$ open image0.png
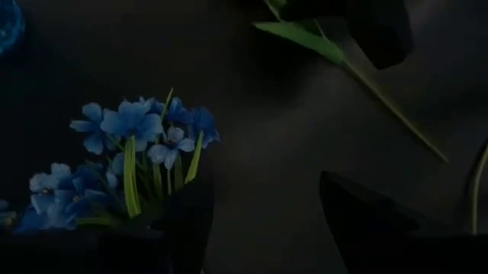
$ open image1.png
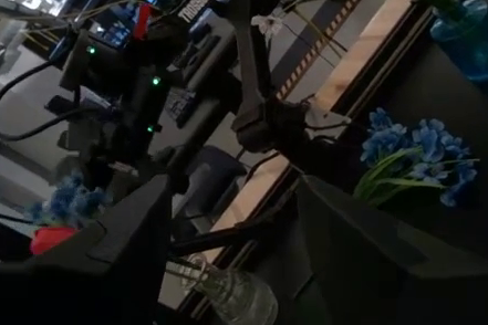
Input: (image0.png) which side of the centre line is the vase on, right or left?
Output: Left.
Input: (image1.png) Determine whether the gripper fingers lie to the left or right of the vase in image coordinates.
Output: Left.
